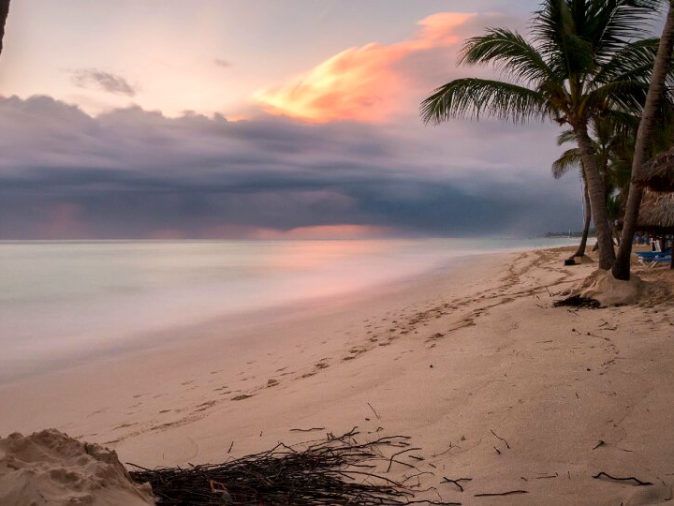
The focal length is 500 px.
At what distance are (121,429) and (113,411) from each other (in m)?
0.88

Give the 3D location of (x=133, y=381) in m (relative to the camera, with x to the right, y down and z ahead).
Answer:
(-3.13, 1.98, 7.41)

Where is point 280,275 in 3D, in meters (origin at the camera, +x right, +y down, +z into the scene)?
(-3.41, 1.32, 29.46)

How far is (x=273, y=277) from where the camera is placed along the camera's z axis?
2747 cm

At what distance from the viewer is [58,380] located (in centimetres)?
775

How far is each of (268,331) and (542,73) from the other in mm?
8271

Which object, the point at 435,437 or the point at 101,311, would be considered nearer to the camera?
the point at 435,437

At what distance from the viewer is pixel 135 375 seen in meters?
7.82

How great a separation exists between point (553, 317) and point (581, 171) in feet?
86.3

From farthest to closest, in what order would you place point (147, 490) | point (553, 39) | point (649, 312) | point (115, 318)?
point (115, 318), point (553, 39), point (649, 312), point (147, 490)

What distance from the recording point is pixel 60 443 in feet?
8.80

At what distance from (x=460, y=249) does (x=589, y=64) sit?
6691cm

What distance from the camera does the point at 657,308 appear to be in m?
7.39

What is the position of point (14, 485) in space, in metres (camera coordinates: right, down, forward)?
(-1.49, 1.08, 2.19)

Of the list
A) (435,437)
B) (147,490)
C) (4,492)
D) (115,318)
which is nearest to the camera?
(4,492)

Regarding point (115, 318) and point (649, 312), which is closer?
point (649, 312)

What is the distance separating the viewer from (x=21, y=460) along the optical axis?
7.92 feet

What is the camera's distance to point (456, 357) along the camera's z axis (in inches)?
233

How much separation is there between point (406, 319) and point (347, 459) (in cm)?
712

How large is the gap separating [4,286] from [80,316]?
42.6 feet

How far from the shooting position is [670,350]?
5.15 metres

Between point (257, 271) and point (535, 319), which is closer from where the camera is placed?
point (535, 319)

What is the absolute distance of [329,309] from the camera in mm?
14025
